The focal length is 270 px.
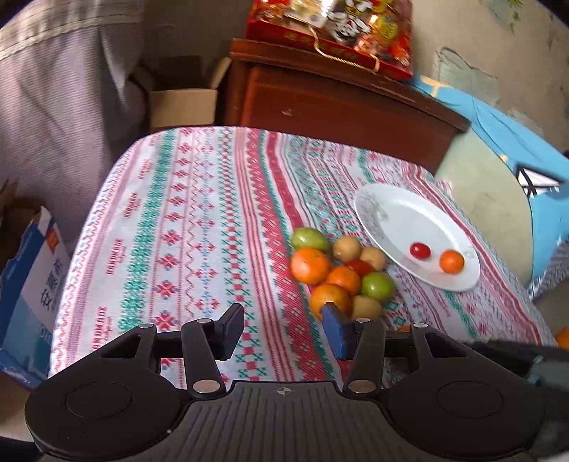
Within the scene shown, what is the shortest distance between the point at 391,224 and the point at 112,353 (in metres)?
0.329

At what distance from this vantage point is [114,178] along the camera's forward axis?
0.876 ft

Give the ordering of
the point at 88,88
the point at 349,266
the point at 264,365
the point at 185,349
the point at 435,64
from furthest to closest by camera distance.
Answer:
the point at 435,64
the point at 88,88
the point at 349,266
the point at 264,365
the point at 185,349

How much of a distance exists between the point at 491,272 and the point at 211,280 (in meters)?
0.394

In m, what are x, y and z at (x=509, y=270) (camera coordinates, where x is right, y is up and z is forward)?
(0.378, -0.044, 0.327)

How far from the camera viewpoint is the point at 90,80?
0.255 meters

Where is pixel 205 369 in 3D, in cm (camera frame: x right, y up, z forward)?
(-2.3, -3.6, 6.8)

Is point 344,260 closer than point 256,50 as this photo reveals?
Yes

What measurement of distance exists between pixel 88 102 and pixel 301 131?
0.344 metres

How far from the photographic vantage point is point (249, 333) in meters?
0.180

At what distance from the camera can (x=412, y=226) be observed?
338mm

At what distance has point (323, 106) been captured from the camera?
360mm

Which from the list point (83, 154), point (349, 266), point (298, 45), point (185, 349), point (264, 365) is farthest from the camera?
point (298, 45)

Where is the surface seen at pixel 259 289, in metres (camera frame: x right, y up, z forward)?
(-0.021, -0.036, 0.214)

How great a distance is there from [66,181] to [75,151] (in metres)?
0.056

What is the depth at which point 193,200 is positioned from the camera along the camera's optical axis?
0.274 m

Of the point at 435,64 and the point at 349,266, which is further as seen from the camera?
the point at 435,64

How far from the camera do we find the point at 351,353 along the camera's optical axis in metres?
0.102

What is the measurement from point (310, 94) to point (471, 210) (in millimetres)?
394

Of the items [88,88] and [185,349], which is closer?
[185,349]

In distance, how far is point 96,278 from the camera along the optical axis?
0.171m

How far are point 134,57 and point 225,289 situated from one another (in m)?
0.439

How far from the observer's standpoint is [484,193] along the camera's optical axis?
415 millimetres
